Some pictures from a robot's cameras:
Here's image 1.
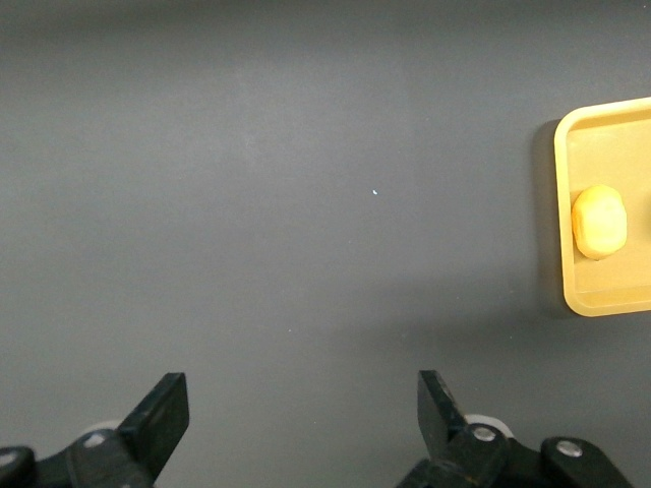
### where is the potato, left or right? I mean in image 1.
right

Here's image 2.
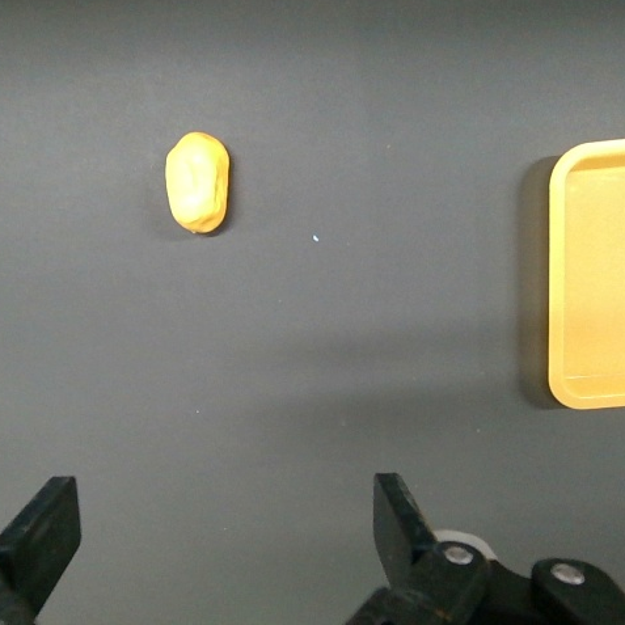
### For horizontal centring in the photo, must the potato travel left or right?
right

